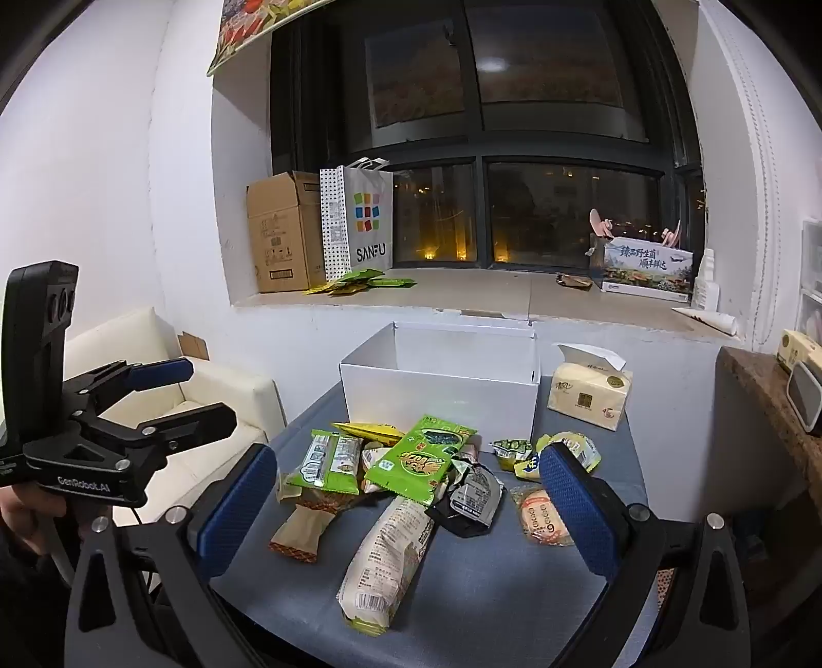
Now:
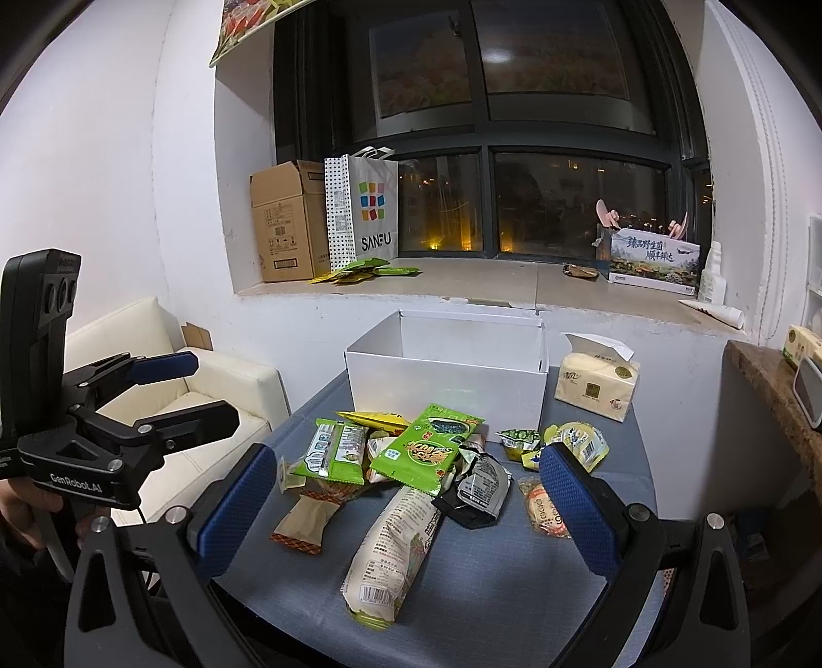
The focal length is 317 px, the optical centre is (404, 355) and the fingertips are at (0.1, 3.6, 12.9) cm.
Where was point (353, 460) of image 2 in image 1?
[348, 470]
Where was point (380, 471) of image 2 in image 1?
[374, 482]
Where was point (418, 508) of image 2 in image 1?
[412, 518]
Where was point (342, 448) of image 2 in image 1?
[337, 459]
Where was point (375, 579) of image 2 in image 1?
[370, 586]
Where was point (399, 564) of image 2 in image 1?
[393, 572]
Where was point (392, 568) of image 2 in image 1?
[387, 575]
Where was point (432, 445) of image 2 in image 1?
[426, 456]
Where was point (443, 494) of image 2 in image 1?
[436, 504]
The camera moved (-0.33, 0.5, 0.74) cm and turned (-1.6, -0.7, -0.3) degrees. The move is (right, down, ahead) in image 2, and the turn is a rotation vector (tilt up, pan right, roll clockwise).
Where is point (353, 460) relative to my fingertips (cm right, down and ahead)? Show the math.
Same point in image 1: (348, 470)
Lens distortion: small
Without the rotation = (348, 470) rotated by (1.6, 0.7, 0.3) degrees = (352, 460)
Disparity in x = 352 - 353 = -1 px, too small to triangulate
Estimated depth ~ 34.1 cm
Right of the camera ~ -5.9 cm
Down from the camera ~ 11.8 cm
Offset = (right, down, depth) - fingertips = (-5.9, 11.8, 34.1) - (0.1, 3.6, 12.9) = (-6.0, 8.2, 21.2) cm
Between the fingers? no
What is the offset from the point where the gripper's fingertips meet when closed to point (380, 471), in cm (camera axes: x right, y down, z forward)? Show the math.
Same point in image 1: (374, 482)
Lens distortion: small
Without the rotation = (374, 482) rotated by (1.6, 0.7, 0.3) degrees = (378, 472)
Disparity in x = 378 - 380 = -2 px, too small to triangulate
Estimated depth ~ 31.9 cm
Right of the camera ~ -2.6 cm
Down from the camera ~ 12.3 cm
Offset = (right, down, depth) - fingertips = (-2.6, 12.3, 31.9) - (0.1, 3.6, 12.9) = (-2.7, 8.7, 19.0) cm
Between the fingers? no
